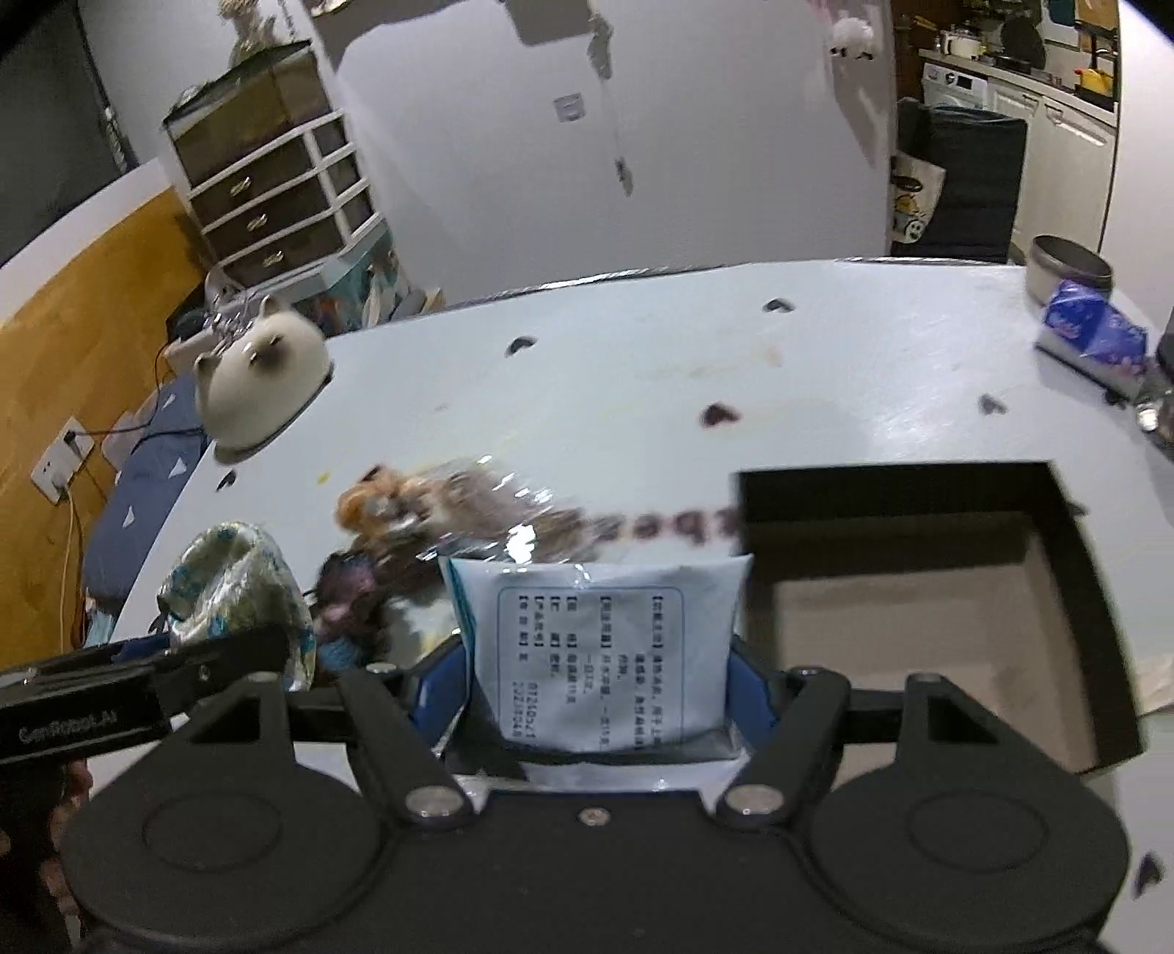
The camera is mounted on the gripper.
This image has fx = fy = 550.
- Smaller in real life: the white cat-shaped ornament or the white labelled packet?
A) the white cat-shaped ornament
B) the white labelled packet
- B
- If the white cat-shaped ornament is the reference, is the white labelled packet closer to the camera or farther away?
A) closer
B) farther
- A
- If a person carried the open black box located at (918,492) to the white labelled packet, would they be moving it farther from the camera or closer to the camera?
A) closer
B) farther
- A
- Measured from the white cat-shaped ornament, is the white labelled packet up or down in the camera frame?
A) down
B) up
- A
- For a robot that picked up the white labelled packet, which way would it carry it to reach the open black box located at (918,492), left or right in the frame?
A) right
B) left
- A
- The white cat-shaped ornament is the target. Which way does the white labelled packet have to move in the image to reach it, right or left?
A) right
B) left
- B
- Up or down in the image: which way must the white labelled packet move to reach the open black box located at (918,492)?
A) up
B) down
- A
